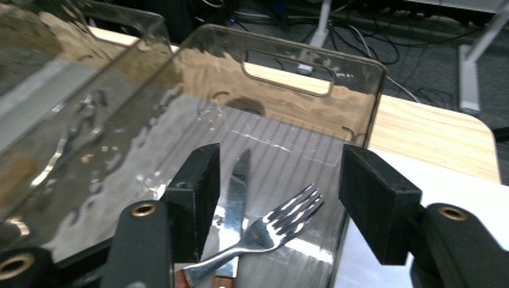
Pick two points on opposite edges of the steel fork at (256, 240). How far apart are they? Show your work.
Actual size ~ 2.1 cm
Edges: (247, 227), (264, 252)
Size in the image = sqrt((264 - 247)**2 + (252 - 227)**2) = 30 px
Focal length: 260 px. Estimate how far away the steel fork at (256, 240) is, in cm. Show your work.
Depth = focal length * actual size / size in the image = 260 * 2.1 / 30 = 18.2 cm
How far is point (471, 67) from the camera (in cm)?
126.5
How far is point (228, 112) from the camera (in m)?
0.26
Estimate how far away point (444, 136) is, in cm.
25.3
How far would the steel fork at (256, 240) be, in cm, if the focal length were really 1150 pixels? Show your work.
Depth = focal length * actual size / size in the image = 1150 * 2.1 / 30 = 80.5 cm
